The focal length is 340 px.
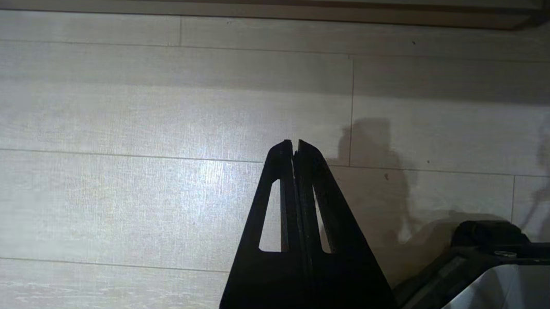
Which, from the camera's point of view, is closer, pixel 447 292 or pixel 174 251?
pixel 447 292

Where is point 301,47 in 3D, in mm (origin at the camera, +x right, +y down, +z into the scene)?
(46, -185, 590)

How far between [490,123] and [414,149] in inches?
5.43

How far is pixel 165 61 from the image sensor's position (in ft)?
1.932

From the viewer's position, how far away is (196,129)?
23.13 inches

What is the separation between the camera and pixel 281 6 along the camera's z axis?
0.539m

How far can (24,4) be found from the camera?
1.830ft

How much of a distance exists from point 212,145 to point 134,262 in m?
0.251

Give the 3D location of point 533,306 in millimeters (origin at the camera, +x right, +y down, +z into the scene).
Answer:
(261, 153, 340)

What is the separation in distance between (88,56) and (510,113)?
2.434 feet

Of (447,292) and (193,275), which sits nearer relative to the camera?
(447,292)

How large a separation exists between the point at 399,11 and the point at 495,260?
385 mm

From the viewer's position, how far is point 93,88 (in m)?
0.587

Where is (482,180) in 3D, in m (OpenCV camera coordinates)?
(0.358, 0.045, 0.590)

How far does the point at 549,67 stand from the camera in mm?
591

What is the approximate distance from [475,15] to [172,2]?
47.7 cm

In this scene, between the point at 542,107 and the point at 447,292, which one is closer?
the point at 447,292

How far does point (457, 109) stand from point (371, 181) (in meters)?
0.193

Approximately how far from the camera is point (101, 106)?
0.587 meters

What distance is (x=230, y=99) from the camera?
0.589 metres

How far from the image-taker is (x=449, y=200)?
58.9 centimetres
